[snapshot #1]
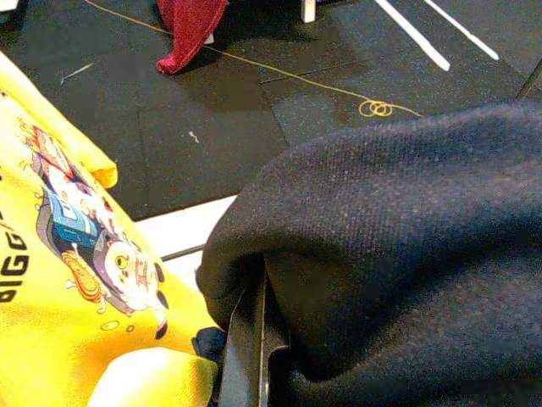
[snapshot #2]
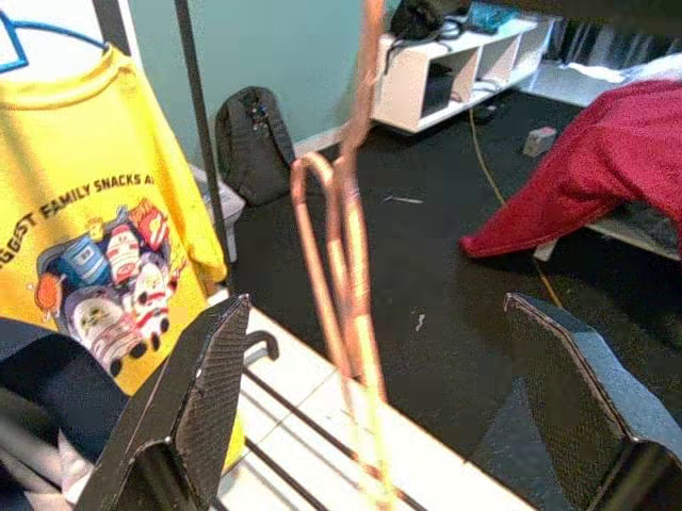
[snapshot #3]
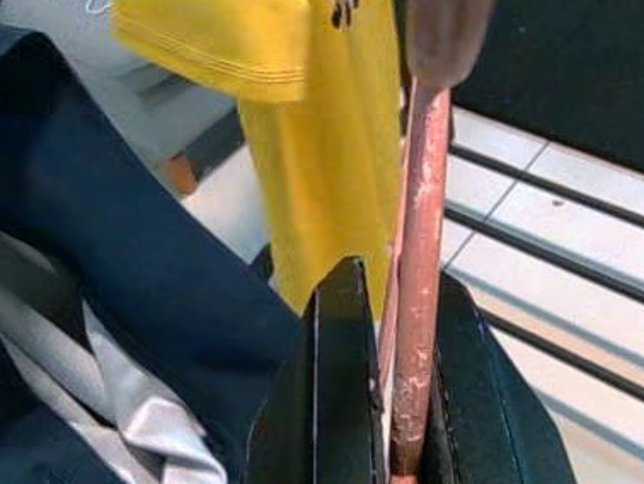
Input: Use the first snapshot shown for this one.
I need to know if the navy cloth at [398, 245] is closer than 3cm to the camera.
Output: No
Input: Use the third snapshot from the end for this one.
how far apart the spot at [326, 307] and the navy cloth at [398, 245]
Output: Around 1.8cm
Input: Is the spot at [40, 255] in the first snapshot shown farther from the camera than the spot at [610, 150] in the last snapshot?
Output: No
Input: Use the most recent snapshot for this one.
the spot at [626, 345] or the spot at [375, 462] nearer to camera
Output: The spot at [375, 462]
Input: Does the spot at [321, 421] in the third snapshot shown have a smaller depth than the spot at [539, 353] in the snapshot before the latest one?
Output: Yes
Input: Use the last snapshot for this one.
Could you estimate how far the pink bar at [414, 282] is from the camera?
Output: Around 7.5cm
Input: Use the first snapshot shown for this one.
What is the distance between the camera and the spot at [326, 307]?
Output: Around 6.2cm
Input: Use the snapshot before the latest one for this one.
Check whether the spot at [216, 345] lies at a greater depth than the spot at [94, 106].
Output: No
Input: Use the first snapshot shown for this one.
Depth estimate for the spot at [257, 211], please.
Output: Around 7.0cm
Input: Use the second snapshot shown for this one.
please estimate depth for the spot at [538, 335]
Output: Around 9.5cm
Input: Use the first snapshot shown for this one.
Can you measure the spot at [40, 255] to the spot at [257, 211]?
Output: Around 21.7cm
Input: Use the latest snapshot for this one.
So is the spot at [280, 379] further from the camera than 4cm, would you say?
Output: Yes
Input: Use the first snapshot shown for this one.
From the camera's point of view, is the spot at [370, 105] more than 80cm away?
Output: Yes
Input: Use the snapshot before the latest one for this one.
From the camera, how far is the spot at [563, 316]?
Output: Around 9.5cm
